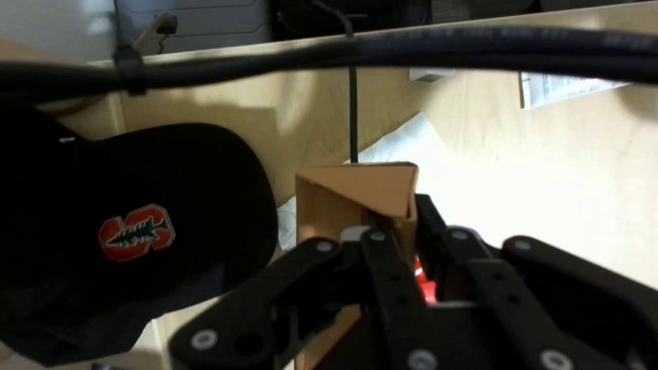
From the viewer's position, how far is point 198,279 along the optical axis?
32.2 cm

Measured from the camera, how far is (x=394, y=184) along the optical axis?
6.39 inches

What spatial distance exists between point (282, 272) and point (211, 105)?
262 mm

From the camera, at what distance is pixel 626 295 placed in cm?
9.7

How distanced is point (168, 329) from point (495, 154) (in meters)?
0.351

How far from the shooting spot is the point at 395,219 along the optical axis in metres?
0.146

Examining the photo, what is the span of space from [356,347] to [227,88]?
293 mm

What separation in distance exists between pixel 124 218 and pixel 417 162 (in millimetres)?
251

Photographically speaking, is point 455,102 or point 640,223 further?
point 640,223

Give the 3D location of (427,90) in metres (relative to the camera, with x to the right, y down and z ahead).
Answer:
(0.088, -0.087, 0.343)

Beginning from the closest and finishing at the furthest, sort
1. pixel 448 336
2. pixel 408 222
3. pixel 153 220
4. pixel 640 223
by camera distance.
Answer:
1. pixel 448 336
2. pixel 408 222
3. pixel 153 220
4. pixel 640 223

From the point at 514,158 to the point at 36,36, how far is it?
2.673 ft

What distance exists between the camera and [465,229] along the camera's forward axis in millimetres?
133

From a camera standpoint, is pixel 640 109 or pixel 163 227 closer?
pixel 163 227

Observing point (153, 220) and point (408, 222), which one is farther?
point (153, 220)

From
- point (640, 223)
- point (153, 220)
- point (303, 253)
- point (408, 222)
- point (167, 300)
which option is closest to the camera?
point (303, 253)

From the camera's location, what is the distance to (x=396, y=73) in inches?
13.35

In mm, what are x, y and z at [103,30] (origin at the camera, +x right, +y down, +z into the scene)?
(-503, -343, 832)

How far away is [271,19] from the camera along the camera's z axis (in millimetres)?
859

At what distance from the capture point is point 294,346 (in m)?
0.108

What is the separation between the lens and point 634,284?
0.102 m

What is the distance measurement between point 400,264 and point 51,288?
28.2 cm

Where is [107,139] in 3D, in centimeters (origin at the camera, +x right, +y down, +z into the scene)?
(-18.2, -3.8, 30.6)
